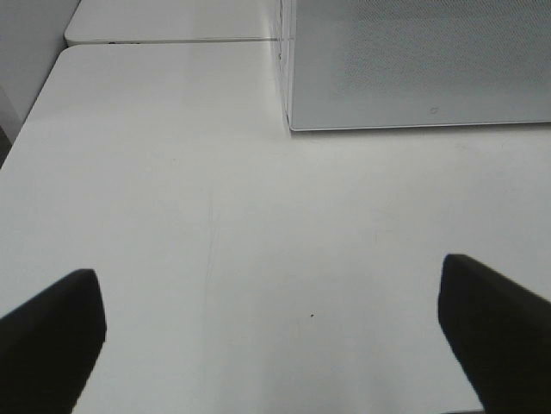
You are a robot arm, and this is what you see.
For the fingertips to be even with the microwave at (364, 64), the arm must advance 15.4 inches.
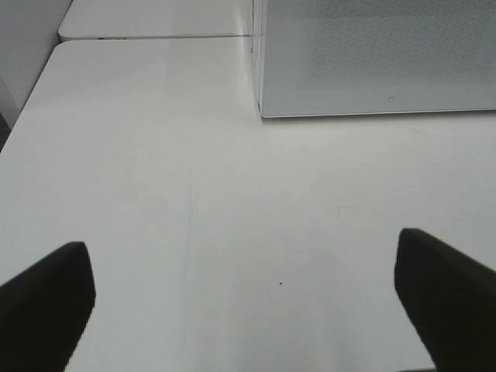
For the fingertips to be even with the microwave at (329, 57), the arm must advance 14.8 inches.
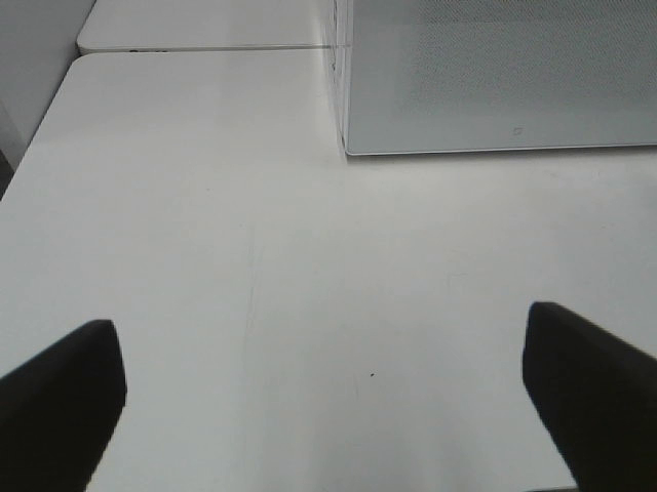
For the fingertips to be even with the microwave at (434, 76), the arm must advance 14.8 inches.
